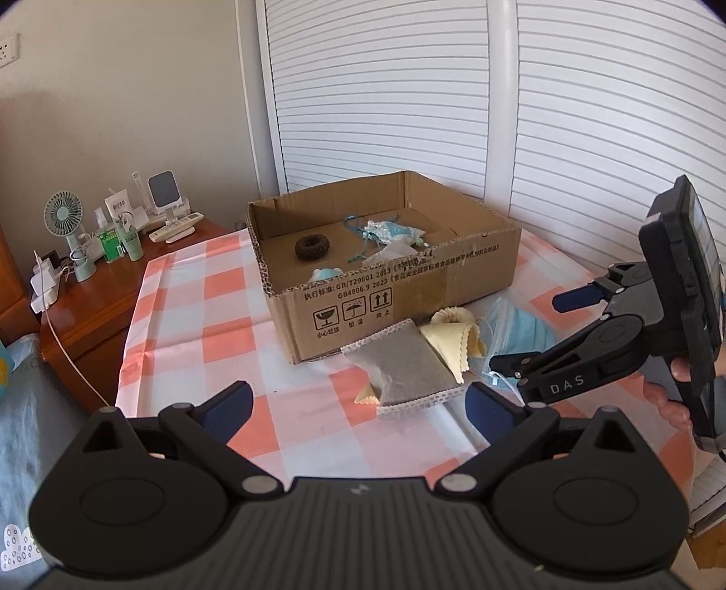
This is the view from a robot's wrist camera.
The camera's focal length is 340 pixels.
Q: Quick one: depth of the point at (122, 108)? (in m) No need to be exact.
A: 0.63
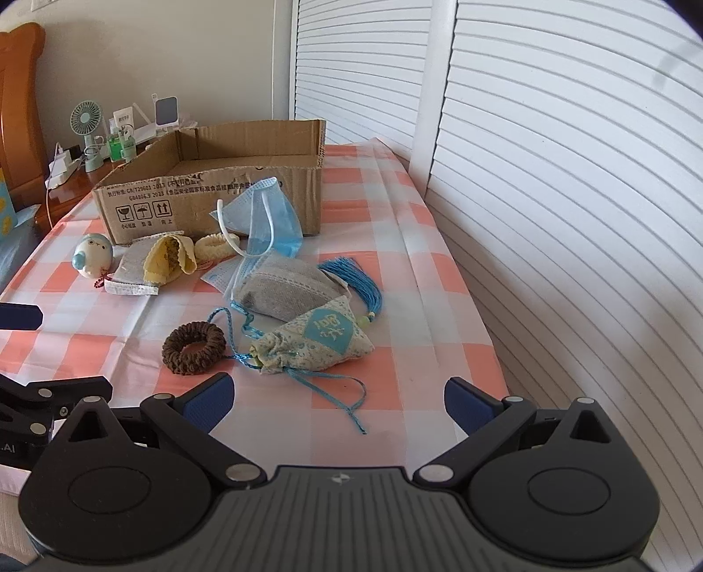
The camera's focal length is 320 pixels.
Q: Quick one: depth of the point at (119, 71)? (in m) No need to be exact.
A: 0.66
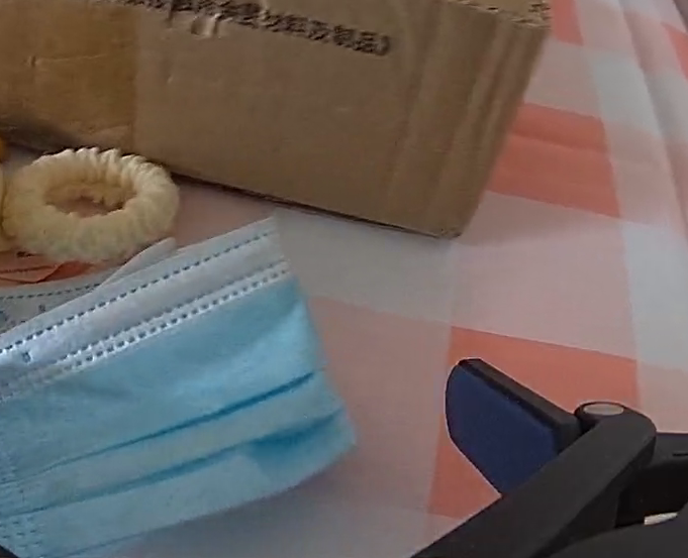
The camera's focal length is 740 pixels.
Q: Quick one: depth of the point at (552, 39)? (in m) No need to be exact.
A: 0.31
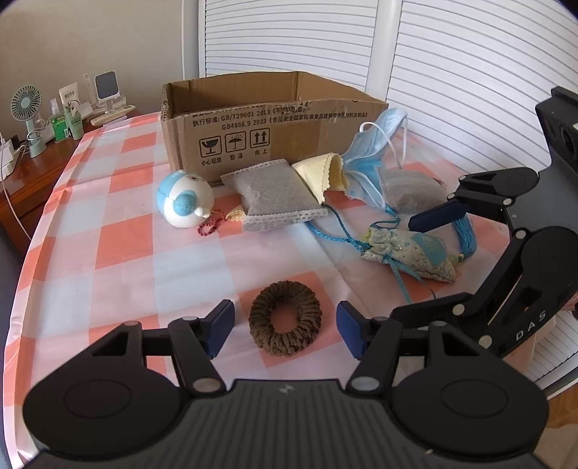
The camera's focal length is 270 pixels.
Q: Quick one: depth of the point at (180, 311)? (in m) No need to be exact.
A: 0.16
